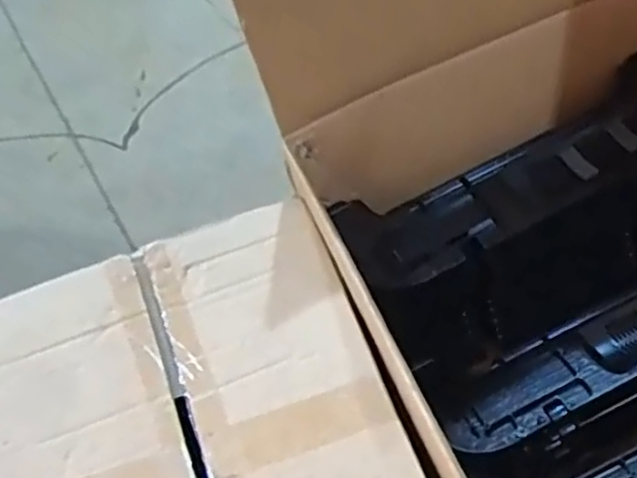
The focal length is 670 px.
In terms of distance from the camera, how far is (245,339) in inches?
25.96

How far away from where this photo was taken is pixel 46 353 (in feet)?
2.263

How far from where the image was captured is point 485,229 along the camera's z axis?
74.7 cm

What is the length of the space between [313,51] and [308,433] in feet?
1.215

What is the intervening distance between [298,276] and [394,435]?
197mm

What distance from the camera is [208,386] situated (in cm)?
63.9

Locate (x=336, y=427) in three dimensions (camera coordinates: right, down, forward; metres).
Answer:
(0.015, 0.164, 0.578)

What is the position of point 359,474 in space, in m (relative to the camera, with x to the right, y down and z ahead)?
(0.033, 0.196, 0.544)

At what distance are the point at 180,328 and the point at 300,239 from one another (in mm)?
143

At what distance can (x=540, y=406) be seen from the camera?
68.3cm

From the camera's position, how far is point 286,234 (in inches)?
28.08

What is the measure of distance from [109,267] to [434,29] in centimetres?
41.9

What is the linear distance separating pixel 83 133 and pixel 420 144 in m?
1.584

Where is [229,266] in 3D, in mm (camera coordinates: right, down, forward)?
(-83, 31, 710)

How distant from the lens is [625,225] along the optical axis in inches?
30.90

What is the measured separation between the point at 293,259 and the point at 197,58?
1.829m

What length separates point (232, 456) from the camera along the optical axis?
0.588 m

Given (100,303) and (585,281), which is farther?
(585,281)

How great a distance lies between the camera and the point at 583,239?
2.521 feet
